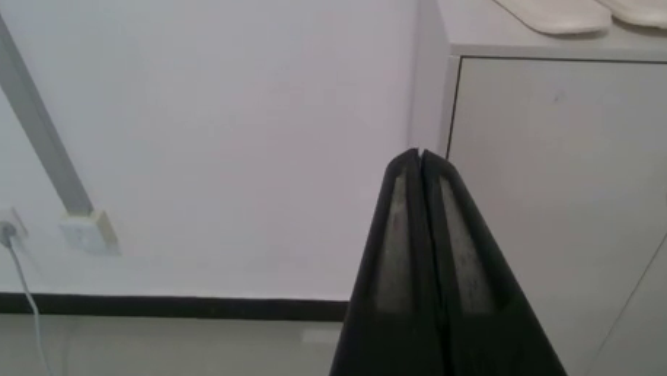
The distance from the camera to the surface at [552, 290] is 0.440 metres.
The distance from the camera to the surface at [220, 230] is 0.713 metres.
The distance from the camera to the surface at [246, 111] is 0.591 metres.
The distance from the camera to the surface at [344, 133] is 0.598 metres.
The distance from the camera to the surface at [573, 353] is 0.508 metres.
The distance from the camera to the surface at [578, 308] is 0.453 metres.
